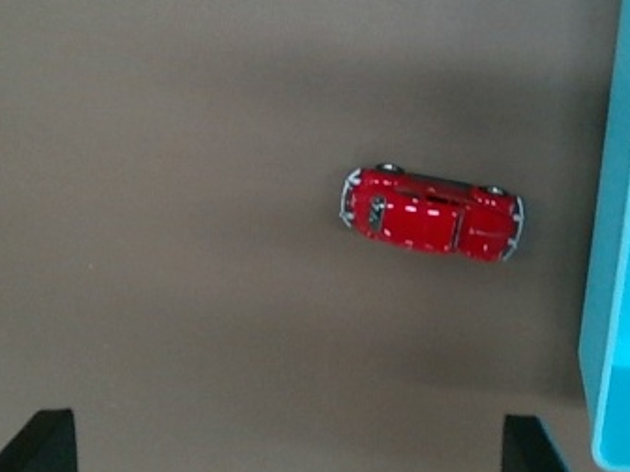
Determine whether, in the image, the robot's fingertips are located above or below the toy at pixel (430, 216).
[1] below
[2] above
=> [1] below
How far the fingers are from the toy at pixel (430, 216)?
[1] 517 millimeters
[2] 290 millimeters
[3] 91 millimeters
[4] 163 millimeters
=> [2] 290 millimeters
